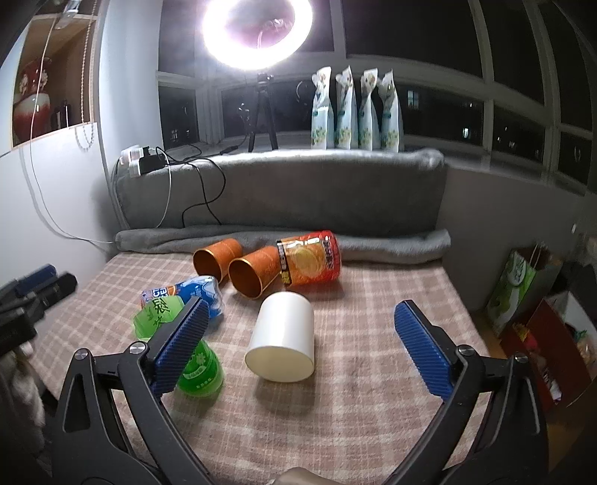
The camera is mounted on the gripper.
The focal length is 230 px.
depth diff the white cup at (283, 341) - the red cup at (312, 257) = -14 centimeters
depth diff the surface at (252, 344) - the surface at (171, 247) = -28 centimeters
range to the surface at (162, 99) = 73 centimeters
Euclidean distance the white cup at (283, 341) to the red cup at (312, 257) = 16 centimeters
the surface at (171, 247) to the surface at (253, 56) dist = 50 centimeters
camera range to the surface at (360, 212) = 45 centimeters
